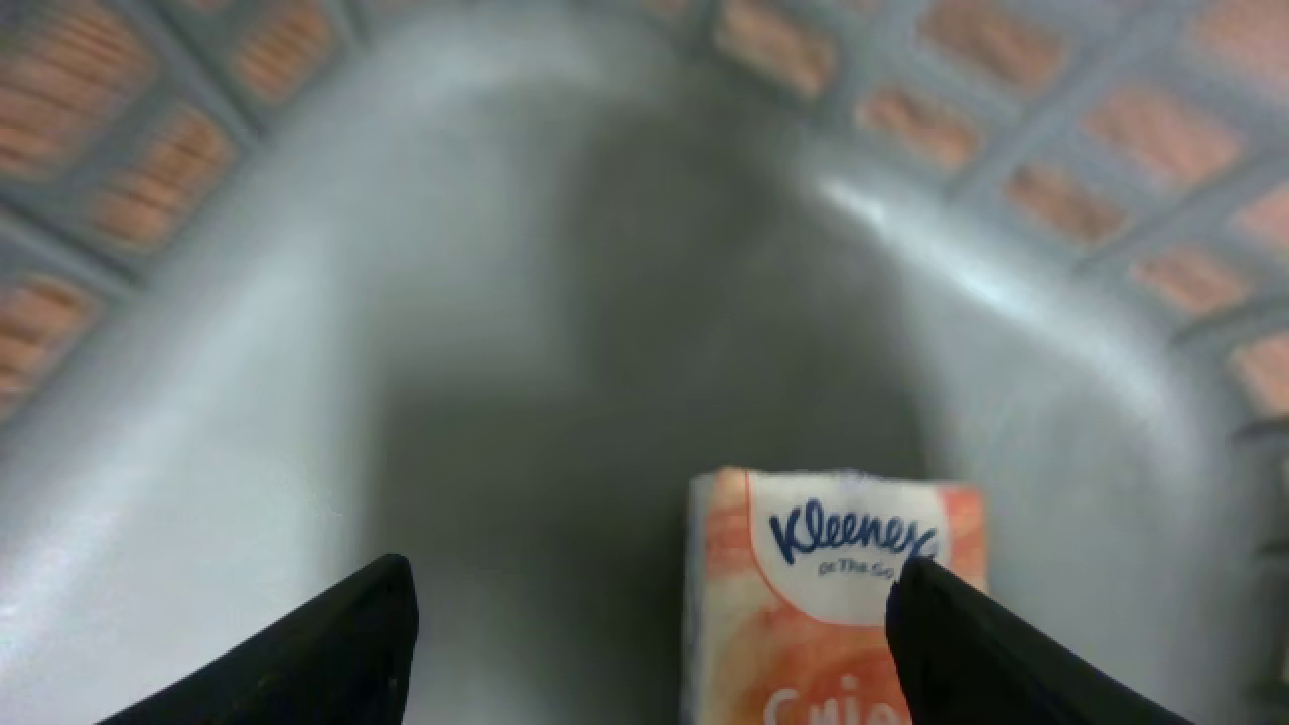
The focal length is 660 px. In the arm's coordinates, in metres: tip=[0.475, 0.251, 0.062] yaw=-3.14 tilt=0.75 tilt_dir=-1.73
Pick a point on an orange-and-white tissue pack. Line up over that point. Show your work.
Orange-and-white tissue pack: pixel (802, 536)
Spot straight below the gripper: (617, 584)
Error right in the picture ~ 0.028 m
Error up in the picture ~ 0.009 m
Picture right, in the arm's axes = (cos(yaw), sin(yaw)) = (cos(-3.14), sin(-3.14)) = (-1.000, -0.002)
Picture up, in the arm's axes = (-sin(yaw), cos(yaw)) = (0.002, -1.000)
Move = error right * picture right + error up * picture up = 0.028 * (-1.000, -0.002) + 0.009 * (0.002, -1.000) = (-0.028, -0.009) m
Goal = tip + move = (0.475, 0.251) + (-0.028, -0.009) = (0.447, 0.242) m
Distance to move = sqrt((-0.028)**2 + (-0.009)**2) = 0.029 m
Lined up to begin with (within 0.02 m)? 0.029 >= 0.02, so no
